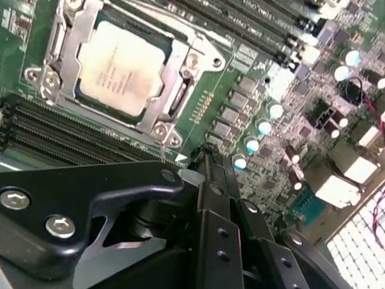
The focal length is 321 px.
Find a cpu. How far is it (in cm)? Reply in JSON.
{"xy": [125, 66], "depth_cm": 18.0}
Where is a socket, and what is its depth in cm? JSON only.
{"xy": [175, 84], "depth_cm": 18.7}
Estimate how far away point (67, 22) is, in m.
0.171
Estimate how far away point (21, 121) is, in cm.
20.2
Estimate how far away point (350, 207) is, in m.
0.205
